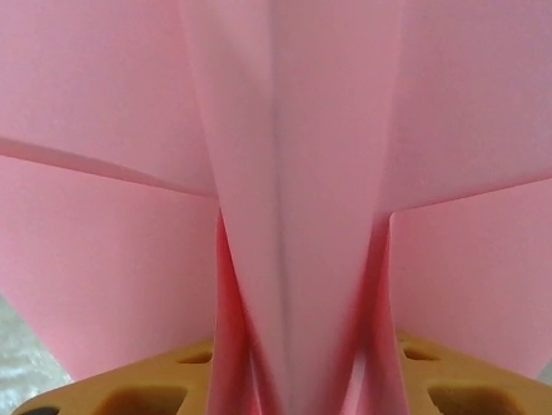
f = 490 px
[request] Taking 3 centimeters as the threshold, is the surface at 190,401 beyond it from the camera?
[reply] yes
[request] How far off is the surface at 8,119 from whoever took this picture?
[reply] roughly 8.7 centimeters
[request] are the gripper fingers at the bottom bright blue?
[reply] no, they're yellow-orange
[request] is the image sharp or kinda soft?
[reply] It's a bit soft and grainy, especially on the surfaces up close.
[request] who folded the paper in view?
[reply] can't tell from a photo
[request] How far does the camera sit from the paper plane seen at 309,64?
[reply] roughly 7.8 centimeters
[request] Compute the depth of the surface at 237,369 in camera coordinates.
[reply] roughly 8.3 centimeters
